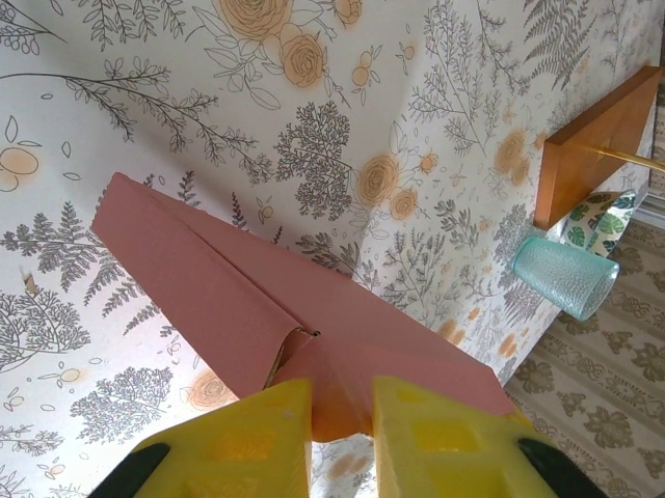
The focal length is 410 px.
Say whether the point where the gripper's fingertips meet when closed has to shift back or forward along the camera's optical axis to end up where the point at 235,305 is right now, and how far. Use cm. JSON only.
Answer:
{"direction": "forward", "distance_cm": 3.4}

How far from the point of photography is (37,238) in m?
0.184

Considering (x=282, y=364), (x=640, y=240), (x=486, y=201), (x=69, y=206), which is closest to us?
(x=282, y=364)

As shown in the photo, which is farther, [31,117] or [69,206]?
[69,206]

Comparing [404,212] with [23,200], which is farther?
[404,212]

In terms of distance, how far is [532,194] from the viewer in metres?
0.466

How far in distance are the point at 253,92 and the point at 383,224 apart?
0.155 metres

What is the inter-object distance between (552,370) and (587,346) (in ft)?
0.259

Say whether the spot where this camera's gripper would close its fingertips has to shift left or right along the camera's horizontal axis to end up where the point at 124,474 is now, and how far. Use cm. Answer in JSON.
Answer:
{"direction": "left", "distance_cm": 3.2}

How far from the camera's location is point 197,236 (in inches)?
5.74

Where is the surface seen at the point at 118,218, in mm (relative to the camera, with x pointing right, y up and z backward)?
(-93, 13, -173)

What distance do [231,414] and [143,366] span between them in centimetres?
20.8

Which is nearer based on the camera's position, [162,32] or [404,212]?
[162,32]

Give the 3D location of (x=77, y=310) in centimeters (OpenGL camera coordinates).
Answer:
(-13.5, -3.2, -21.0)

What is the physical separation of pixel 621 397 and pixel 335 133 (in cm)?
72.9

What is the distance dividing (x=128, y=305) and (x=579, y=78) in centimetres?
46.1

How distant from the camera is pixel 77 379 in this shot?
22.8 cm

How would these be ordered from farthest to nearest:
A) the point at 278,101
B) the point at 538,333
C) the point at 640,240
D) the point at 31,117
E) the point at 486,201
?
the point at 640,240 > the point at 538,333 > the point at 486,201 > the point at 278,101 > the point at 31,117

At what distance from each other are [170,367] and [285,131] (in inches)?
6.65

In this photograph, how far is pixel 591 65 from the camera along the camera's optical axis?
16.44 inches

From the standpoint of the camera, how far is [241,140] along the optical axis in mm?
223

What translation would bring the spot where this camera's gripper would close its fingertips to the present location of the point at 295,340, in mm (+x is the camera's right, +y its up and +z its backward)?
(-13, 8, -21)

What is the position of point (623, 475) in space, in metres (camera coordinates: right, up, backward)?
(0.459, -0.361, -0.640)

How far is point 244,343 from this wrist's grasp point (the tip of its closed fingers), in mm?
41

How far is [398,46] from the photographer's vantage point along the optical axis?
0.258 meters

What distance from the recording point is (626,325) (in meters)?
0.732

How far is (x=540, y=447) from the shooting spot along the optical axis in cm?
6.1
